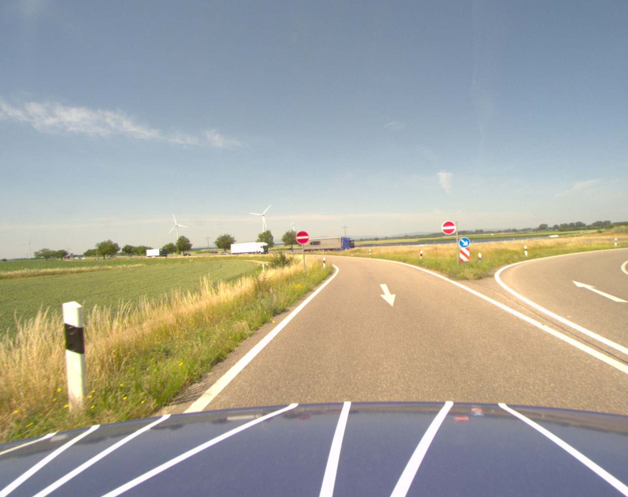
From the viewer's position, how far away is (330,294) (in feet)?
38.1

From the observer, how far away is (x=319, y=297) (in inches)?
433

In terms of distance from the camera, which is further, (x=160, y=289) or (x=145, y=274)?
(x=145, y=274)

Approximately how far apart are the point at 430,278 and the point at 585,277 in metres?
7.25

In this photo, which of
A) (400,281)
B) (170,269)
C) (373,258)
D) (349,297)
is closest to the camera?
(349,297)

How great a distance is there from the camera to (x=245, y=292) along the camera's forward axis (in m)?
11.2

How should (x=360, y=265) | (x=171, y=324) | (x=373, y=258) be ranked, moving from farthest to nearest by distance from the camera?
(x=373, y=258), (x=360, y=265), (x=171, y=324)

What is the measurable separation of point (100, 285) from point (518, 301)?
3517 cm

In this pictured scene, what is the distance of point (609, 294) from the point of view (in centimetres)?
863

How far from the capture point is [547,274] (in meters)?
14.3

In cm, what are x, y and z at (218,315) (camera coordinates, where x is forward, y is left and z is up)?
(845, 248, -180)

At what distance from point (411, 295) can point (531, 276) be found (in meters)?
8.52

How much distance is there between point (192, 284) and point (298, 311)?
21.8 m

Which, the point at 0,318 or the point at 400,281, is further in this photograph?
the point at 0,318

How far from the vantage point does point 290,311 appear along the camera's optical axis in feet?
28.3

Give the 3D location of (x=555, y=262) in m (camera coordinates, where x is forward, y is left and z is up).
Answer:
(20.70, -18.30, -1.06)

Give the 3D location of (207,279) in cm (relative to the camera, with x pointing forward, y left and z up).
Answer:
(3126, 1029, -310)

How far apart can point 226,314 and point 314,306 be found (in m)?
2.50

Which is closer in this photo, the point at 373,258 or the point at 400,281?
the point at 400,281

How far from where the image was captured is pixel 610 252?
27.3 m

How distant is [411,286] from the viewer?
1203cm

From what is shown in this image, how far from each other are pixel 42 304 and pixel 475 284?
2630 cm

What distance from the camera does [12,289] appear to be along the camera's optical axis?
3072 centimetres
